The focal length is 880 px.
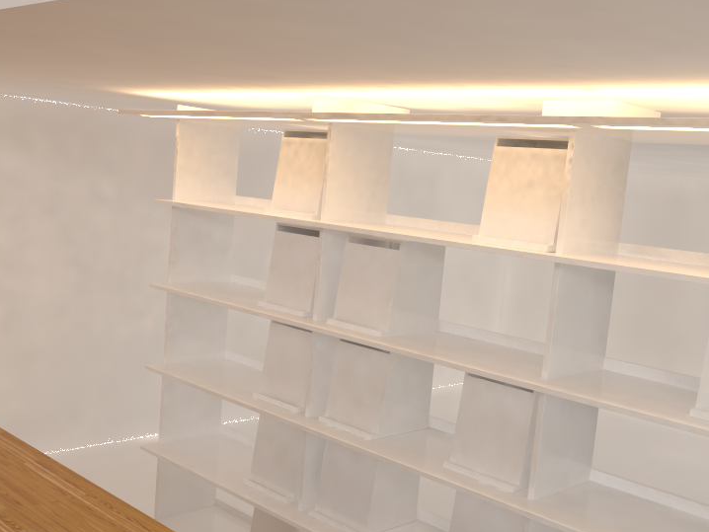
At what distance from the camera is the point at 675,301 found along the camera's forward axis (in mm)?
6267

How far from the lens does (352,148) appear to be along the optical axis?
2904 millimetres

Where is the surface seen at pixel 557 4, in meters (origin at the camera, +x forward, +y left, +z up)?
(1.17, -0.27, 0.35)

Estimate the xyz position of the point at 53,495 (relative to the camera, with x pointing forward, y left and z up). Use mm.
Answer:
(2490, 851, -652)

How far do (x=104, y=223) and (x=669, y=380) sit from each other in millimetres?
3286

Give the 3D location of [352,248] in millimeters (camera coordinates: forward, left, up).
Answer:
(2845, 7, 57)

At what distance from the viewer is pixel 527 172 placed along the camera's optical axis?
235 cm

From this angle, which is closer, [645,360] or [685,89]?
[685,89]

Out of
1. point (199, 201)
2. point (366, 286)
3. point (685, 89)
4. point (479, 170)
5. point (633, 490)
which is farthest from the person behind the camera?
point (479, 170)

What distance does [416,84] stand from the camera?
2.24 metres

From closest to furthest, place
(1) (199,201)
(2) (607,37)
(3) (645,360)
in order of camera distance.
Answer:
(2) (607,37)
(1) (199,201)
(3) (645,360)

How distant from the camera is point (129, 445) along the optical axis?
192 inches

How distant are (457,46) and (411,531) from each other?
5.86ft

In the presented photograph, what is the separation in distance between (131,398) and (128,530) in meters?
2.76

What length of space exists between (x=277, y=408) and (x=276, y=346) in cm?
23

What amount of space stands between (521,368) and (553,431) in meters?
0.19

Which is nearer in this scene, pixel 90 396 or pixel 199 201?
pixel 199 201

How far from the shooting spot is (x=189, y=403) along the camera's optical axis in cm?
364

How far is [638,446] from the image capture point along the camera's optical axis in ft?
18.6

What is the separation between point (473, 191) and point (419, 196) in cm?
64

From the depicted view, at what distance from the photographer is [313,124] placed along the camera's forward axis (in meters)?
2.99

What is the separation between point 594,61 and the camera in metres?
1.61

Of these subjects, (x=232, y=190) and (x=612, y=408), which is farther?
(x=232, y=190)
